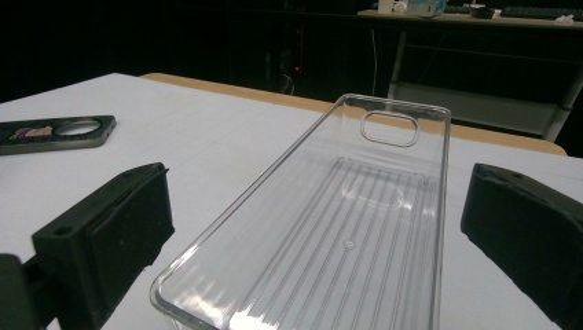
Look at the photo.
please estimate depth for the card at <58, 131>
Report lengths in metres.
approx. 0.372 m
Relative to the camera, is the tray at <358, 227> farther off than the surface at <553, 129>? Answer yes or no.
no
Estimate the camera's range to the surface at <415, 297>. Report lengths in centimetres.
approx. 19.0 cm
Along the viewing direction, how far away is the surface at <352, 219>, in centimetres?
approx. 25.3 cm
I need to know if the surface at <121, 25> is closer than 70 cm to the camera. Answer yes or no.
no
